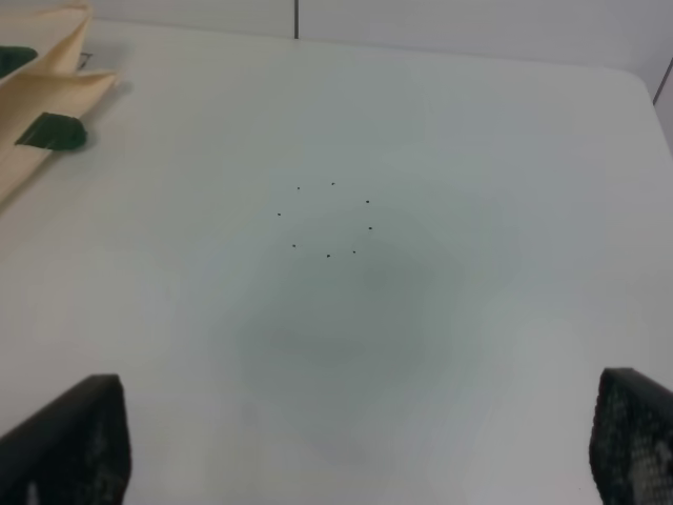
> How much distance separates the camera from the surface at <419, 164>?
Somewhere near 57.2 cm.
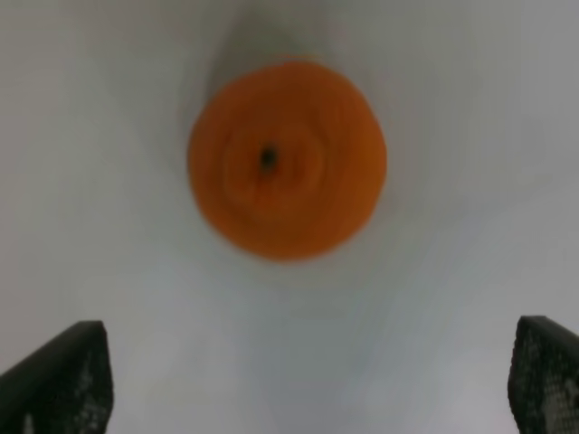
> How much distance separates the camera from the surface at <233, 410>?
Somewhere near 29.2 cm.
